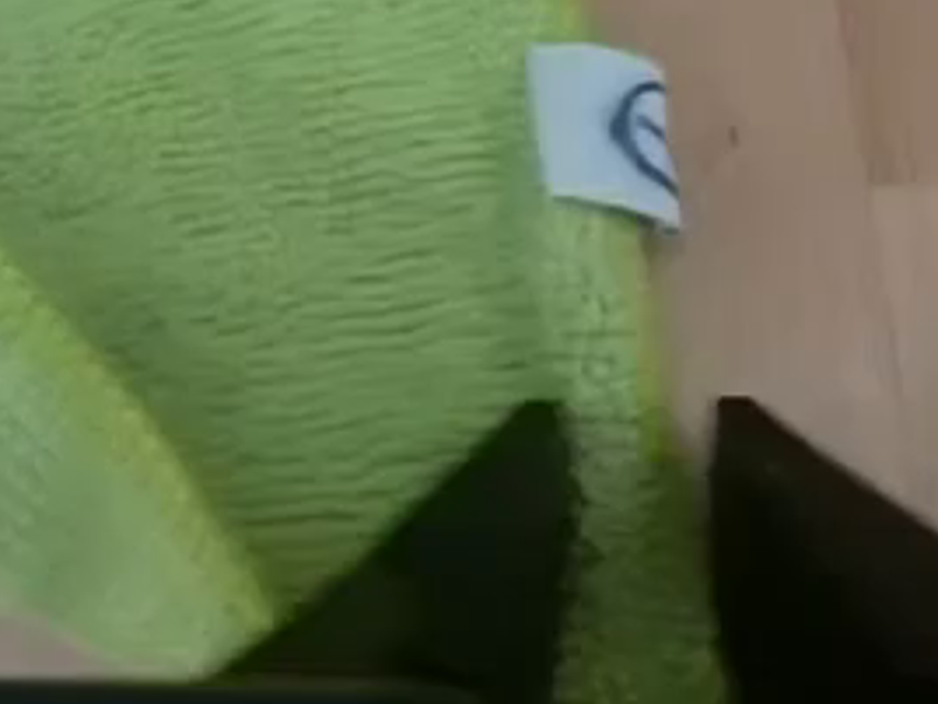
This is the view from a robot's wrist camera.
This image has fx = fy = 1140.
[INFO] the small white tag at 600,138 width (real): 1.2 cm
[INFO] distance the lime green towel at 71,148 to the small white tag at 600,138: 5.6 cm
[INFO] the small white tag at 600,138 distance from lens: 11.0 cm
